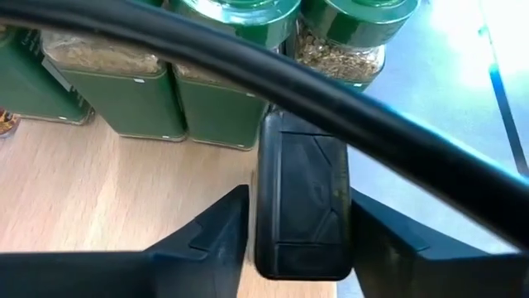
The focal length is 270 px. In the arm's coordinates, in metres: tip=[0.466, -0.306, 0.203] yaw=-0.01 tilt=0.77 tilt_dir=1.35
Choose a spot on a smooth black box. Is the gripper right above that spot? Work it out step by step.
Smooth black box: at (302, 203)
Going straight down, the gripper lands at: (294, 195)
Offset right in the image ≈ -0.005 m (as if seen from straight overhead; perspective puts the point's pixel right of the landing spot)
Offset up in the image ≈ -0.008 m
Image right, in the arm's axes = (cos(yaw), sin(yaw)) = (cos(-0.01), sin(-0.01)) = (1.000, -0.010)
Image up, in the arm's axes = (-sin(yaw), cos(yaw)) = (0.010, 1.000)
Move = offset right × image right + offset up × image up = -0.005 × (1.000, -0.010) + (-0.008) × (0.010, 1.000) = (-0.005, -0.008) m
Target = tip + move = (0.466, -0.306) + (-0.005, -0.008) = (0.461, -0.314) m
Distance to move = √((-0.005)² + (-0.008)²) = 0.009 m
Lined up (within 0.02 m)? 0.009 < 0.02, so yes
